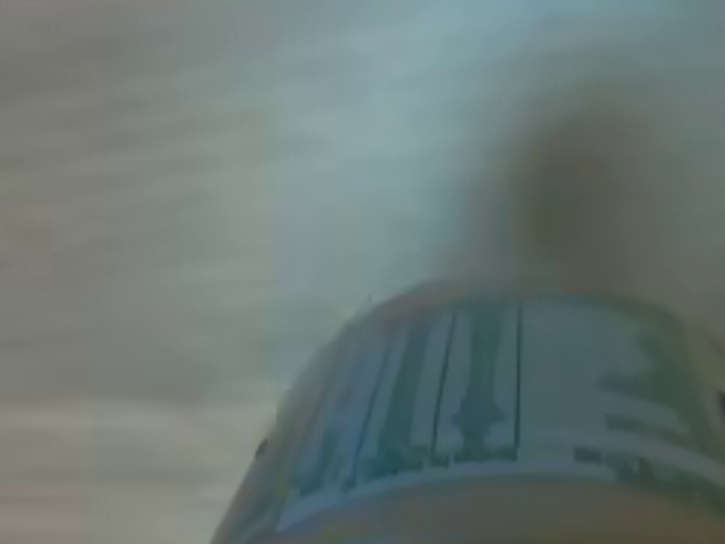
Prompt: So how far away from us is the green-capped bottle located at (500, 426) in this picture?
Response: 8.1 centimeters

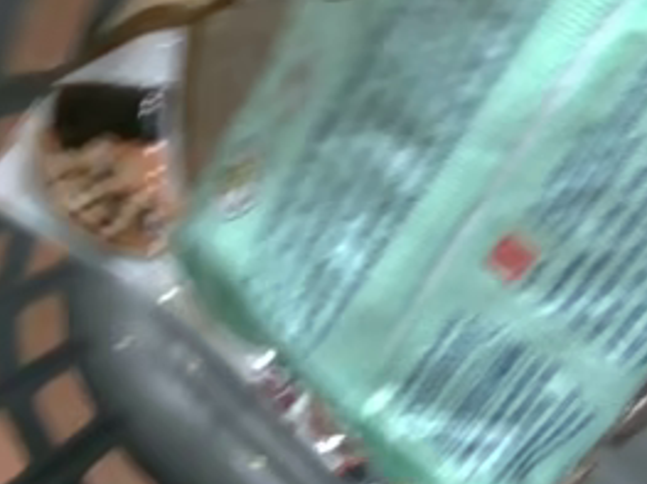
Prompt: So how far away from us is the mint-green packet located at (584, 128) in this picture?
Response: 9.9 centimeters

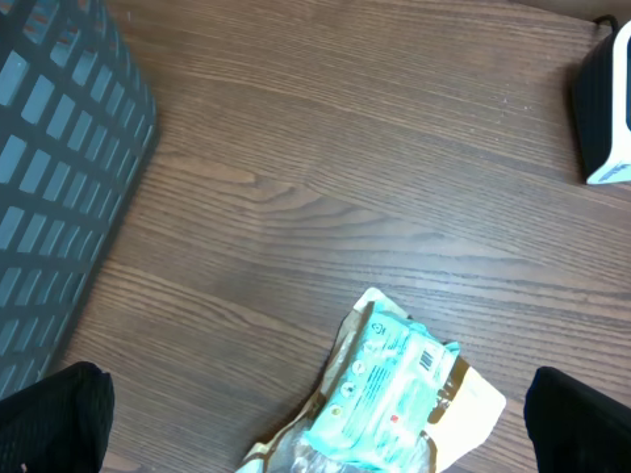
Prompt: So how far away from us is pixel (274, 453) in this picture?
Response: 35.1 centimeters

